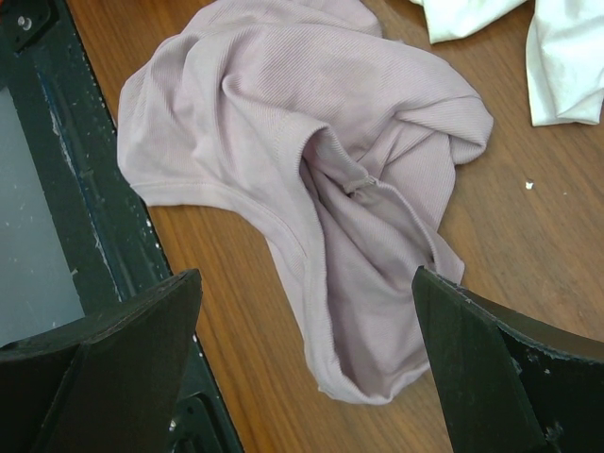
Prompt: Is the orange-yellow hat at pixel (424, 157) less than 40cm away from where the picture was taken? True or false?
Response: The camera can't see the orange-yellow hat from here.

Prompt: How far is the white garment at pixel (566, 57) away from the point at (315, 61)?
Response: 14.6cm

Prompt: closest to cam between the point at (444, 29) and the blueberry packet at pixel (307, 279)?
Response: I can't tell, because I don't see any blueberry packet.

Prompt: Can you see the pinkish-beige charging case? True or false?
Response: False

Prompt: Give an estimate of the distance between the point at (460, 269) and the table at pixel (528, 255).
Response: 4.4cm

